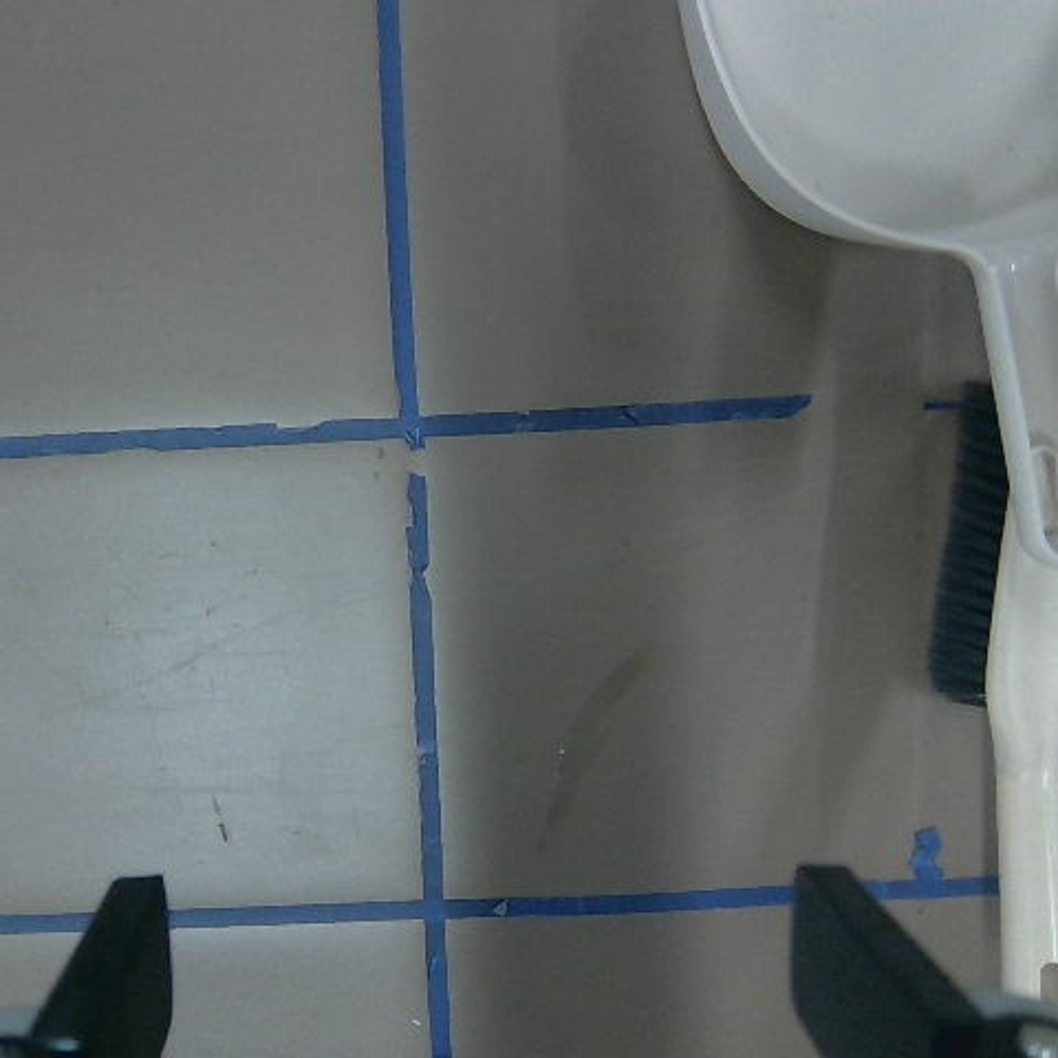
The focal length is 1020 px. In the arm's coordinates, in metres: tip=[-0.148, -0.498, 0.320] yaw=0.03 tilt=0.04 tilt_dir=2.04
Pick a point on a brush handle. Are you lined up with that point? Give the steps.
Brush handle: pixel (1041, 600)
Going straight down, the gripper lands at: (436, 598)
Error right in the image ~ 0.251 m
Error up in the image ~ 0.001 m
Image right, in the arm's axes = (cos(yaw), sin(yaw)) = (cos(0.03), sin(0.03)) = (1.000, 0.030)
Image up, in the arm's axes = (-sin(yaw), cos(yaw)) = (-0.030, 1.000)
Move = error right * image right + error up * image up = 0.251 * (1.000, 0.030) + 0.001 * (-0.030, 1.000) = (0.251, 0.009) m
New position = tip + move = (-0.148, -0.498) + (0.251, 0.009) = (0.103, -0.489) m
Distance to move = sqrt(0.251**2 + 0.009**2) = 0.251 m
Lined up (within 0.02 m)? 0.251 >= 0.02, so no
